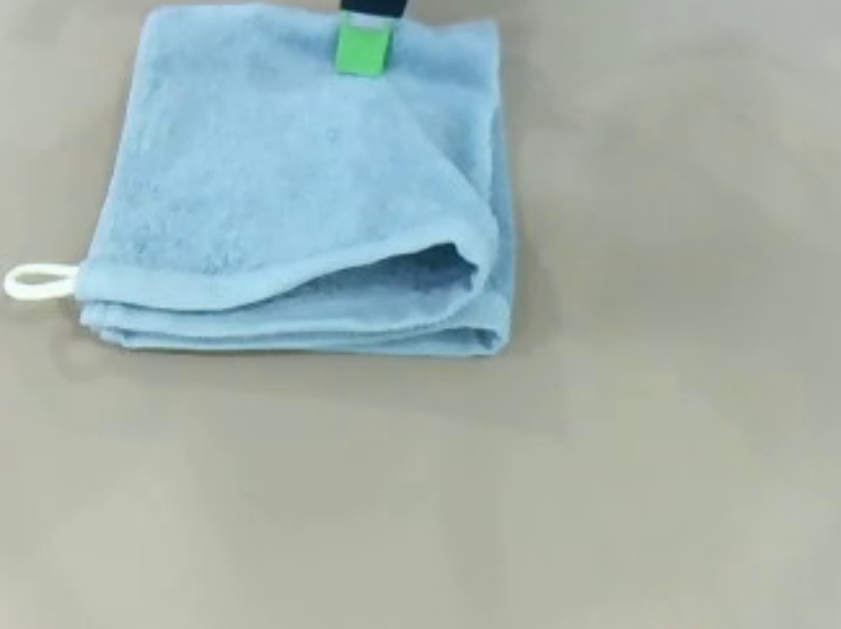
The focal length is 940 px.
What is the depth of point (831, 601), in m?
0.341
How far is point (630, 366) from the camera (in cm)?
37.8
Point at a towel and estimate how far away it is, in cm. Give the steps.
Position in the image: (298, 205)
Edges: (114, 176), (508, 184)
Size in pixels = √((508 − 114)² + (184 − 176)²) = 394 px
True size ≈ 17.1 cm
Depth = focal length × true size ÷ size in pixels = 940 × 17.1 ÷ 394 = 40.8 cm
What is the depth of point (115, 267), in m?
0.366
